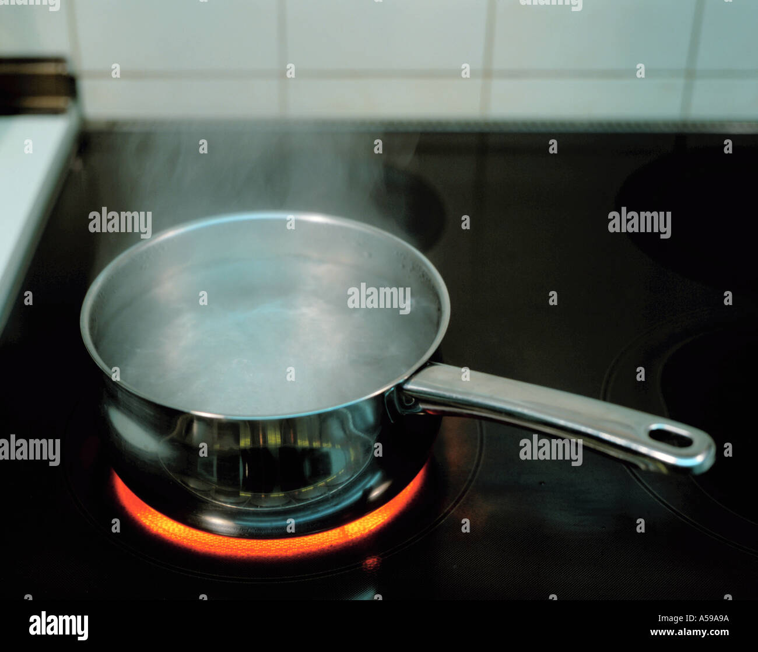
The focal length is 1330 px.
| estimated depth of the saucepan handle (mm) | 598 |
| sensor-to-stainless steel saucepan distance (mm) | 751 |
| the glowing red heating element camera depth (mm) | 646 |
